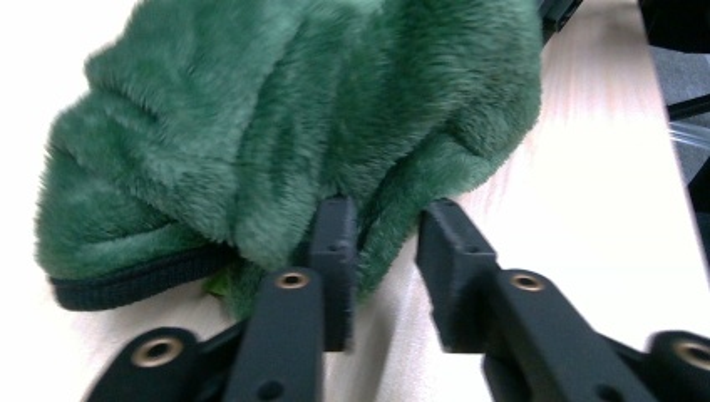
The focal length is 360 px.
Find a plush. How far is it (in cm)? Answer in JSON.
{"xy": [285, 126], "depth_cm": 10.5}
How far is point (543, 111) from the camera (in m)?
0.18
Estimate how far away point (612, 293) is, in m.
0.13
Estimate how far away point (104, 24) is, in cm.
20.3
